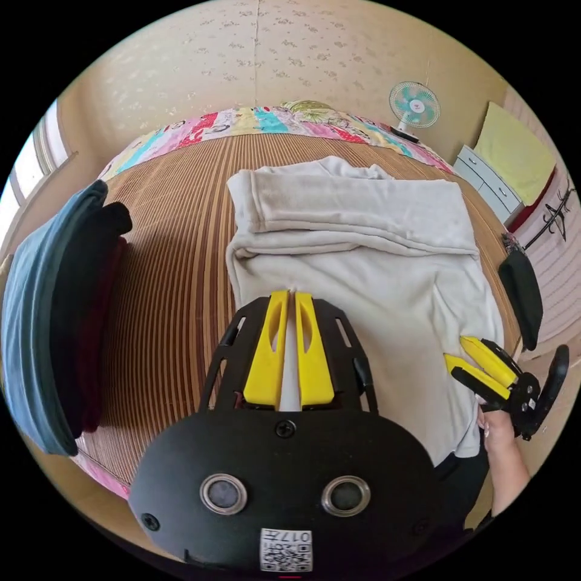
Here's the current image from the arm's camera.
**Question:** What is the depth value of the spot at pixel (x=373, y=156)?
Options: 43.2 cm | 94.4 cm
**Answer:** 43.2 cm

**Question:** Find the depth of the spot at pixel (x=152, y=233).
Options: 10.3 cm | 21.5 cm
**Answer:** 21.5 cm

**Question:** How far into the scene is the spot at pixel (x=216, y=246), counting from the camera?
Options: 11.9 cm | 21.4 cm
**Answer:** 21.4 cm

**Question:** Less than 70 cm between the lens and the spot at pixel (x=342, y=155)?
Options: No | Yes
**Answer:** Yes

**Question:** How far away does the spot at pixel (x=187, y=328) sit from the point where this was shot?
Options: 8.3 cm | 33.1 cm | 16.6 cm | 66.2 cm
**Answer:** 16.6 cm

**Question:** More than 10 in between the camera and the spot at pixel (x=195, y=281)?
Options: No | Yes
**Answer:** No

